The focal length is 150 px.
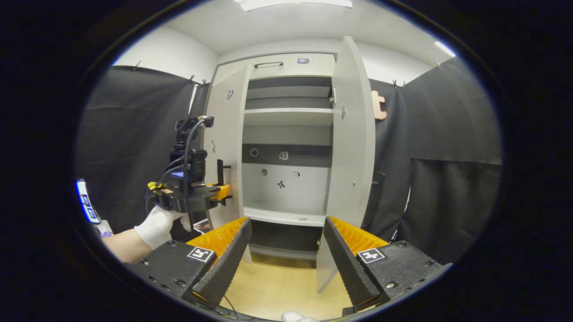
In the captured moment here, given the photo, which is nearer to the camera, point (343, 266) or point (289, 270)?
point (343, 266)

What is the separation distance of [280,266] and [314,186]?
51.7 centimetres

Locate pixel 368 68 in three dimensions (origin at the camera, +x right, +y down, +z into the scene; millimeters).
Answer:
(727, -978, 839)

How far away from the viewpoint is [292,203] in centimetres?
80.1

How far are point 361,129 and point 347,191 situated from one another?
13.8 cm

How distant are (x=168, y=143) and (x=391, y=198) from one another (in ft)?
5.636

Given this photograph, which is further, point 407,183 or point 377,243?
point 407,183

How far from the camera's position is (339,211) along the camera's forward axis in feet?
0.979

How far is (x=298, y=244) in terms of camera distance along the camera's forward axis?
22.23 inches

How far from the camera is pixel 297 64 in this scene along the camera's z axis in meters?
0.419

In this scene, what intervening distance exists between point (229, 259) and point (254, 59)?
0.704 metres

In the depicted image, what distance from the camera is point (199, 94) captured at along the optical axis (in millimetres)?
978

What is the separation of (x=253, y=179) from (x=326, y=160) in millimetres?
433

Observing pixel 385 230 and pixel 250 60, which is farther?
pixel 385 230

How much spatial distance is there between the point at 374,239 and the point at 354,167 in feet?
0.540

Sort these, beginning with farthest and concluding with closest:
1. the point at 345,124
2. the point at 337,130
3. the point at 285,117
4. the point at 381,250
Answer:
the point at 285,117, the point at 337,130, the point at 345,124, the point at 381,250

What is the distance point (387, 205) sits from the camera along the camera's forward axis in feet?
2.709

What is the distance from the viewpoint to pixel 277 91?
597 mm

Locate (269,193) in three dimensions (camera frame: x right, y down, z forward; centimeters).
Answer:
(-10.3, 19.5, 81.8)

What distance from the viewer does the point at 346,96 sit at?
0.854ft

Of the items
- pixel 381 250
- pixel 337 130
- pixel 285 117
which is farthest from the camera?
pixel 285 117

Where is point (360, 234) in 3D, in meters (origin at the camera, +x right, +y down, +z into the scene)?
(0.063, 0.068, 0.097)

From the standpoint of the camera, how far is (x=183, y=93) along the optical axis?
2.713ft
